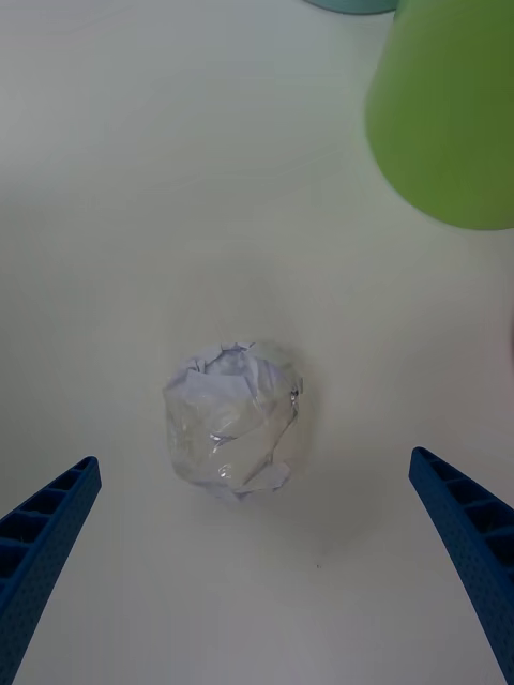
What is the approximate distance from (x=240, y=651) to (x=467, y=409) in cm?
19.3

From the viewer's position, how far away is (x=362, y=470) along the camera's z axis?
249mm

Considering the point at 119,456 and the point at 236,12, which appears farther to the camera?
the point at 236,12

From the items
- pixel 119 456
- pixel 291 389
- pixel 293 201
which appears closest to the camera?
pixel 291 389

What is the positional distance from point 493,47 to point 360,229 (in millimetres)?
119

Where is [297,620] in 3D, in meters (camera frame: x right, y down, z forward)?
(0.025, 0.156, 0.237)

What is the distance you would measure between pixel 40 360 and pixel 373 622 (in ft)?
0.816

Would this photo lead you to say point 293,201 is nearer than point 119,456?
No

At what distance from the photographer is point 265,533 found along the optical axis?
243 mm

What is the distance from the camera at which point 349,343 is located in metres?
0.259

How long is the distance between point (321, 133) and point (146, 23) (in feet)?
0.477

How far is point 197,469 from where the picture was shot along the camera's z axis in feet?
0.619

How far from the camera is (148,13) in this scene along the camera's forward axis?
288 mm

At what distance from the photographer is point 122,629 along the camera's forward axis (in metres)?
0.235

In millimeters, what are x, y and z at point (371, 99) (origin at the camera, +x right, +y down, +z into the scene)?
(75, -156, 264)

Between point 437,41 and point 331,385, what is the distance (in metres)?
0.177

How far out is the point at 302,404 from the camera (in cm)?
25.4

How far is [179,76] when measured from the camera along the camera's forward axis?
0.282 metres

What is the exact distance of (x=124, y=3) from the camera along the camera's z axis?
0.289 m

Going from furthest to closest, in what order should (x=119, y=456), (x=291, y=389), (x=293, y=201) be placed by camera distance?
(x=293, y=201), (x=119, y=456), (x=291, y=389)

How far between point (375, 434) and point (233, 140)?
20.8cm

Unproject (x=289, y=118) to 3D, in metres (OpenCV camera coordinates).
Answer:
(0.025, -0.152, 0.279)

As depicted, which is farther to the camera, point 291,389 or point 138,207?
point 138,207
